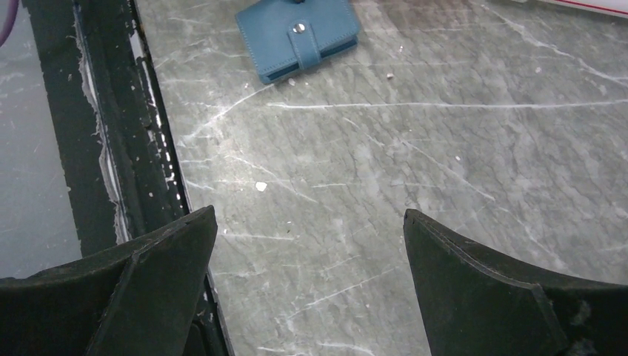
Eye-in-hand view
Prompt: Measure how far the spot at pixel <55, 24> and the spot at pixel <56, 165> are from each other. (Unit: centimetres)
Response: Somewhere around 16.2 cm.

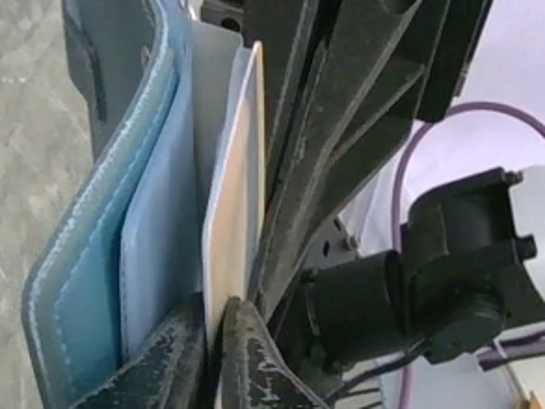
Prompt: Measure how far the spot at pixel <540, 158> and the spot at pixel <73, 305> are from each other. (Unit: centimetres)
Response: Somewhere around 67.3 cm.

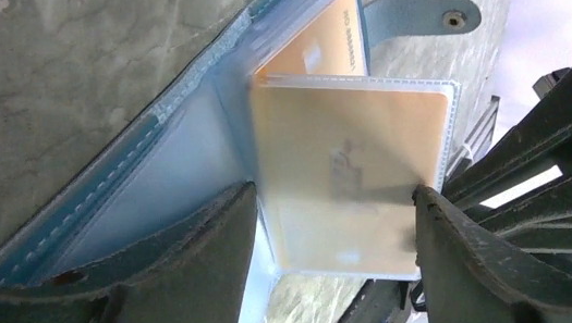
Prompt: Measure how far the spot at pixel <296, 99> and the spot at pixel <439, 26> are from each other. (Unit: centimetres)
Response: Somewhere around 10.3 cm.

